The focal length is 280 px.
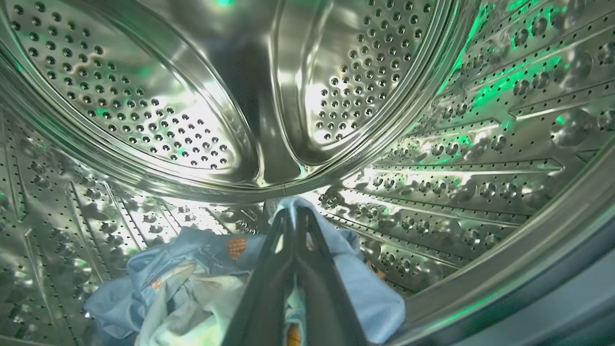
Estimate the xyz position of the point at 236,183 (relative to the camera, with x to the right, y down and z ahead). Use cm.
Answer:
(-10.0, 1.5, 39.0)

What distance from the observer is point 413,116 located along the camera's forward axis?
0.323 metres

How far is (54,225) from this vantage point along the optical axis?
259 millimetres

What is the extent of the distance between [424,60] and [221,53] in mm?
221

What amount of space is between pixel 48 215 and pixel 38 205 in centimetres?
1.4

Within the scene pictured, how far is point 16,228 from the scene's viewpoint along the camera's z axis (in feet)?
0.759

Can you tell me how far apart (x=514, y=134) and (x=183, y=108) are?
346 mm

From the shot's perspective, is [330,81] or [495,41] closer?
[495,41]

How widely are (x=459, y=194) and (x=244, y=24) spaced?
0.264 metres

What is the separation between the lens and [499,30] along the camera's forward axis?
0.803 feet

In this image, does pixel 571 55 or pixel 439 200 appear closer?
pixel 571 55

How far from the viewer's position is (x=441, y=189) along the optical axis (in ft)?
0.892

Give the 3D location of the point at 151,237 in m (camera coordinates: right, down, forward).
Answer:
(-0.175, 0.073, 0.309)

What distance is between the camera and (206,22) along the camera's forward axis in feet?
0.895

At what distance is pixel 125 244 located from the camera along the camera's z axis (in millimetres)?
291

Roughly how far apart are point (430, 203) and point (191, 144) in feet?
0.971

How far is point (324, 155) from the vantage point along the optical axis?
371 millimetres

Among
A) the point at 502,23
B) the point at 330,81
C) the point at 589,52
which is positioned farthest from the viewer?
the point at 330,81

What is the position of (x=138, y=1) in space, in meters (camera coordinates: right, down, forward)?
(-0.167, -0.170, 0.261)

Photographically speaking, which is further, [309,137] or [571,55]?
[309,137]

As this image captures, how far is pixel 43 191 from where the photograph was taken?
0.269 m

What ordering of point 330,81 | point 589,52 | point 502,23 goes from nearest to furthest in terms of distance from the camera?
1. point 589,52
2. point 502,23
3. point 330,81

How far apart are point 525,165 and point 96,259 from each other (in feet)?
1.284
